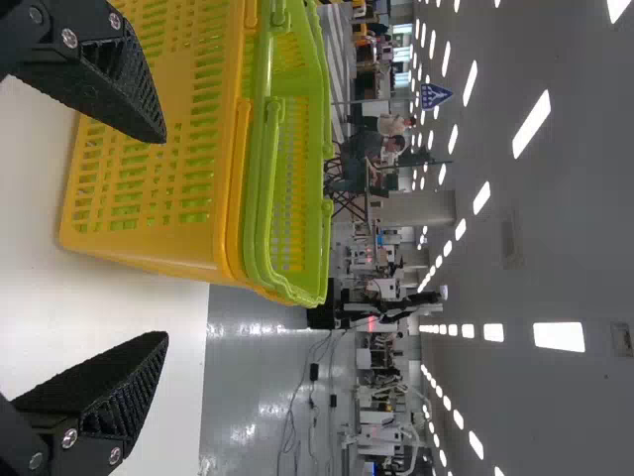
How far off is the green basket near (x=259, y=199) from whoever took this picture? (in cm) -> 28.5 cm.
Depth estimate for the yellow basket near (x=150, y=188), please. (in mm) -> It's 326 mm away.
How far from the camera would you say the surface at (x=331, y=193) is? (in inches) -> Around 204.9 in.
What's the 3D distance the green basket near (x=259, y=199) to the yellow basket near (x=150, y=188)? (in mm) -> They're about 107 mm apart.
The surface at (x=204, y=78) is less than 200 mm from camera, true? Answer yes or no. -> no
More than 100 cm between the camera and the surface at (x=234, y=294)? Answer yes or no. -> yes
